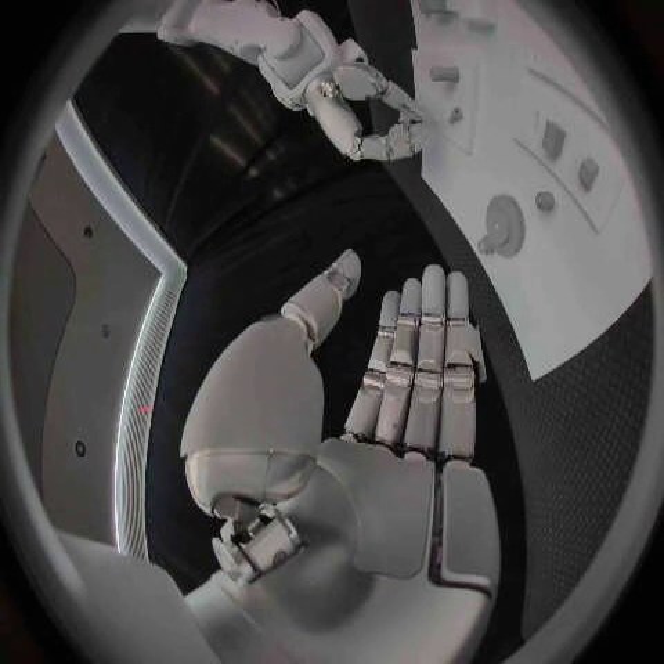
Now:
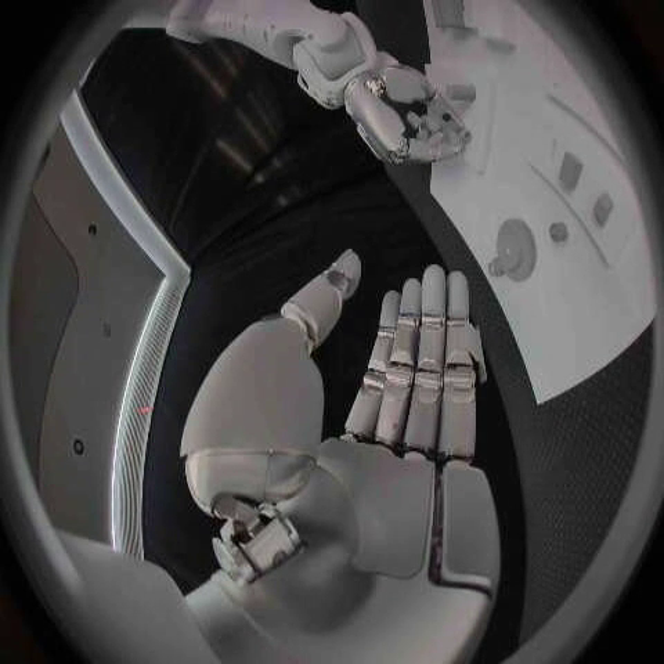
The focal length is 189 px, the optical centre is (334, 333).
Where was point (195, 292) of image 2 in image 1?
[192, 289]
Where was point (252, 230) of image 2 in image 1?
[247, 224]
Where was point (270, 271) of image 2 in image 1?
[266, 265]
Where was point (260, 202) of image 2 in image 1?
[255, 196]
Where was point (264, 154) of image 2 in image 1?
[258, 147]
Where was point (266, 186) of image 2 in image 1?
[260, 179]
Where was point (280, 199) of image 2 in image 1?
[275, 192]
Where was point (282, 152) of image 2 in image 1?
[276, 145]
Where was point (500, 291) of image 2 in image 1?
[490, 267]
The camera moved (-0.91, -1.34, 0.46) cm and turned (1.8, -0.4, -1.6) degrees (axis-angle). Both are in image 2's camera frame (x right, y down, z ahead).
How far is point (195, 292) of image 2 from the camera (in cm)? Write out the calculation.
In image 1: (192, 289)
Lens distortion: too large to triangulate
Depth by eye ≈ 160.1 cm
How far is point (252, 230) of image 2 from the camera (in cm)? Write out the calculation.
In image 1: (247, 224)
Lens distortion: too large to triangulate
Depth by eye ≈ 157.1 cm
